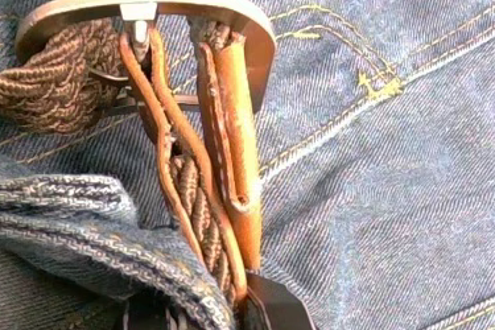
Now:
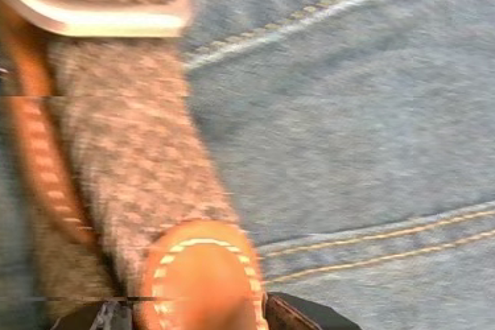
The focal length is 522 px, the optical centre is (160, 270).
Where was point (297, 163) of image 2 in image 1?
hidden
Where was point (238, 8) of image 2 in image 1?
hidden
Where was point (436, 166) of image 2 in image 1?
[379, 301]
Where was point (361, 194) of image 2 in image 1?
out of view
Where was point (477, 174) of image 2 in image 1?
[414, 302]
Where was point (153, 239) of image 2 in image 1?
moved
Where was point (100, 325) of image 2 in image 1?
on the gripper
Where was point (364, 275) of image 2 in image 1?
out of view
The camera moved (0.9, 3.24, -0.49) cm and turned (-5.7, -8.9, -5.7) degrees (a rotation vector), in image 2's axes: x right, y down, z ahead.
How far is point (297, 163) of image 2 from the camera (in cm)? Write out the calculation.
Same point in image 1: hidden, so can't triangulate
Estimated depth ≈ 14.0 cm
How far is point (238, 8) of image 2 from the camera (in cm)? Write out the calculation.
Same point in image 1: hidden, so can't triangulate
Estimated depth ≈ 14.2 cm
